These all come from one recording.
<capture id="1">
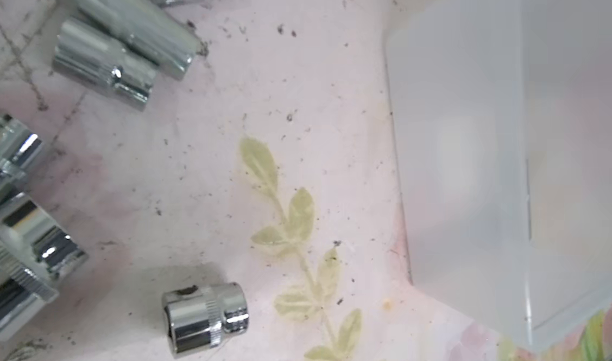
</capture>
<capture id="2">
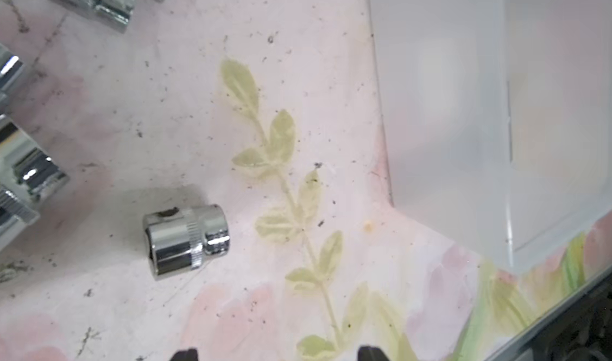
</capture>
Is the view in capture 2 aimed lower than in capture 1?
yes

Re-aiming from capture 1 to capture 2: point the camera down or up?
down

